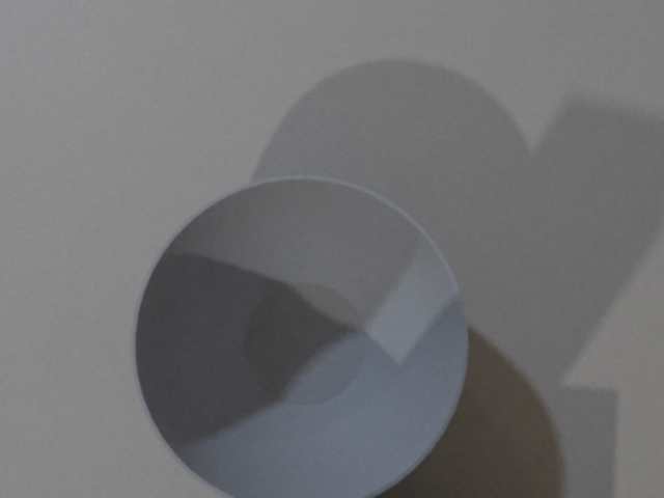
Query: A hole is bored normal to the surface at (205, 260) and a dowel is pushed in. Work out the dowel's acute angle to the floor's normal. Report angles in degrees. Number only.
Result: 63
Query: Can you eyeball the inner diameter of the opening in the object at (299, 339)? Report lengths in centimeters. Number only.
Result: 10.2
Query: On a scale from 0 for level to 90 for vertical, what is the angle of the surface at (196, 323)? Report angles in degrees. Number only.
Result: 54
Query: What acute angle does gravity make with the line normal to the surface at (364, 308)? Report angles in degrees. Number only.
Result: 42
